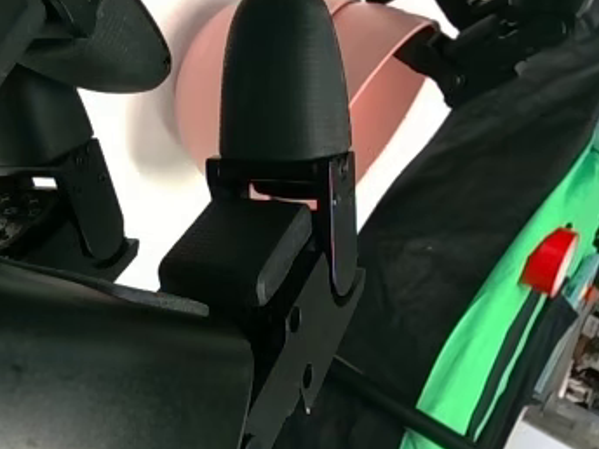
I need to know: is the spot at pixel 577,53 over 0.66 m from the camera? Reply YES or NO.
Answer:
YES
I need to know: is the spot at pixel 444,286 over 0.5 m from the camera? Reply YES or NO.
Answer:
YES
I need to know: is the spot at pixel 530,192 over 1.8 m from the camera? Reply YES or NO.
Answer:
NO
I need to know: is the spot at pixel 408,286 over 0.6 m from the camera? Reply YES or NO.
Answer:
YES
